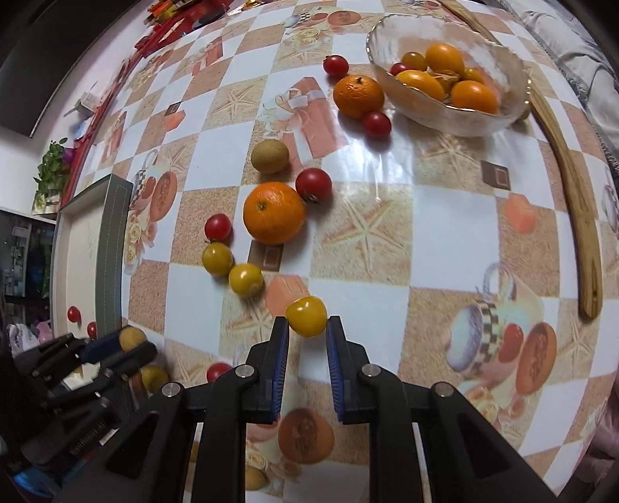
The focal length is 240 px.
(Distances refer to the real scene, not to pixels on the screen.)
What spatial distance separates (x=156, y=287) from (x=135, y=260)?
4.8 cm

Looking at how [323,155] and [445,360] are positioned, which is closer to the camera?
[445,360]

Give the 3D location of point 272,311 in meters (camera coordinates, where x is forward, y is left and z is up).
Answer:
(0.157, 0.025, -0.039)

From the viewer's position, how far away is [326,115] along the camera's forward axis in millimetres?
172

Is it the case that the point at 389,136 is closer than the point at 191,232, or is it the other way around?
the point at 389,136

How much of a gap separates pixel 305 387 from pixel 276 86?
25.3cm

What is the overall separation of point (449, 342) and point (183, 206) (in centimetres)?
23.2

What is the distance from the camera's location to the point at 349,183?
15.8 cm

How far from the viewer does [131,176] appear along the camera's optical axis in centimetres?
23.5

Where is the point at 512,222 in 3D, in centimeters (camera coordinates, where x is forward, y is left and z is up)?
(12.3, -13.8, 2.2)

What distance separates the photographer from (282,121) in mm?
182

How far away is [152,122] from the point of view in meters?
0.246

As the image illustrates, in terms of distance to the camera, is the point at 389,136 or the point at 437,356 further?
the point at 389,136

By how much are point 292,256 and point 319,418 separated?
112 millimetres

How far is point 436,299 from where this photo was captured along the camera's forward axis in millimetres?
131

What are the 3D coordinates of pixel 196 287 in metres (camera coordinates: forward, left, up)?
(0.177, 0.089, -0.028)

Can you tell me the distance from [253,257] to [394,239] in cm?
9.6

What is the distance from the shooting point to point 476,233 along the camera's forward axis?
0.130 m

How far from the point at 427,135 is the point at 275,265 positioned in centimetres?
14.4

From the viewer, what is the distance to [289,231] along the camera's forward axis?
14.2cm

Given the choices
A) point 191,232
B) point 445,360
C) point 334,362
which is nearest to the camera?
point 334,362

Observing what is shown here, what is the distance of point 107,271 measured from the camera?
19.1cm

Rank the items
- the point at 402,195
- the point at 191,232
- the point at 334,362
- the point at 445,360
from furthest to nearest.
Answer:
1. the point at 191,232
2. the point at 402,195
3. the point at 445,360
4. the point at 334,362
